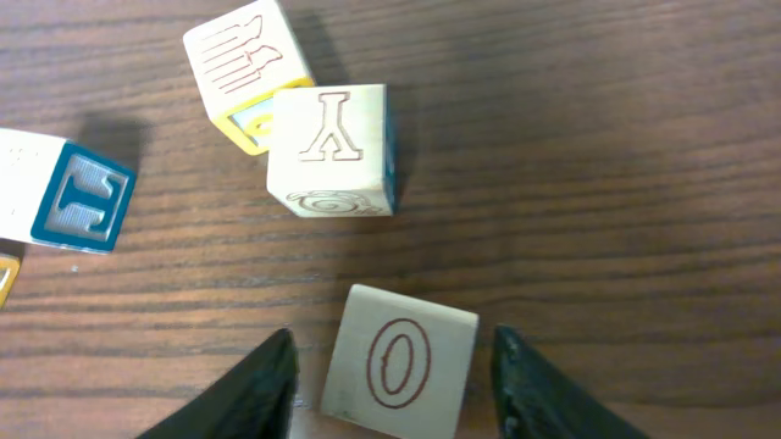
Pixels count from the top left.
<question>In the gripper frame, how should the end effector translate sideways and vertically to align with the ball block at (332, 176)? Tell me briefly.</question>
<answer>The gripper should go 14 mm left and 39 mm up.</answer>
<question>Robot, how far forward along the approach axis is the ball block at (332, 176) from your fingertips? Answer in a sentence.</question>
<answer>To be level with the ball block at (332, 176), the gripper must still advance 24 mm.</answer>
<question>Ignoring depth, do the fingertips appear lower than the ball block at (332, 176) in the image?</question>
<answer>Yes.</answer>
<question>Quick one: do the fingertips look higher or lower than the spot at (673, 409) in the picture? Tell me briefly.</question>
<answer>The fingertips are higher in the picture.</answer>
